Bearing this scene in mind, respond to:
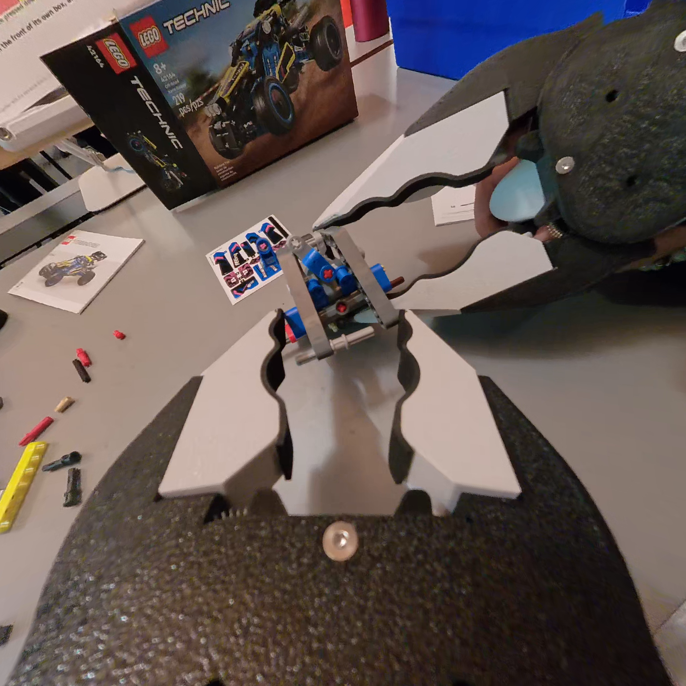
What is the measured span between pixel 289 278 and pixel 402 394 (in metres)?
0.092

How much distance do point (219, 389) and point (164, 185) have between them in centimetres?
34.3

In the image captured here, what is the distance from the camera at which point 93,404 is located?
8.71 inches

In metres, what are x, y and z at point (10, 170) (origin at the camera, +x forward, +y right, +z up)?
(0.591, -0.683, 0.355)

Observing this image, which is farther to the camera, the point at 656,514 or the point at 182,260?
the point at 182,260

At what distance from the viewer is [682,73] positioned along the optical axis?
94mm

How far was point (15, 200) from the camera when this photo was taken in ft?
2.013

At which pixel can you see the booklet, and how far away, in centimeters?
(74, 269), 32.4 centimeters

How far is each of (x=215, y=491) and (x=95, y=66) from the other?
1.196 ft

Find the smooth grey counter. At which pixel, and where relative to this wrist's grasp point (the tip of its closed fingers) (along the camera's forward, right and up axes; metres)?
(518, 389), offset (0.004, 0.096, -0.040)

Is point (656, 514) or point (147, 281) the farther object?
point (147, 281)

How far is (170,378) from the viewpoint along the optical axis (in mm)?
217

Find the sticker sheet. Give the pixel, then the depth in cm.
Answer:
[245, 260], 26.8 cm

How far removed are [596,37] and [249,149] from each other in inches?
12.59

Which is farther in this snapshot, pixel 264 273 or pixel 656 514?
pixel 264 273

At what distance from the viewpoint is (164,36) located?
0.242 metres

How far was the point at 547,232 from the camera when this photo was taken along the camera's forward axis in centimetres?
12.8

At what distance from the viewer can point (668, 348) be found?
149 millimetres

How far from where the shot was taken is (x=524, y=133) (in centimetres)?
12.6

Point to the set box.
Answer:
[222, 93]

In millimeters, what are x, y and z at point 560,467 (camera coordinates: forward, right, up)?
(66, 50, -29)
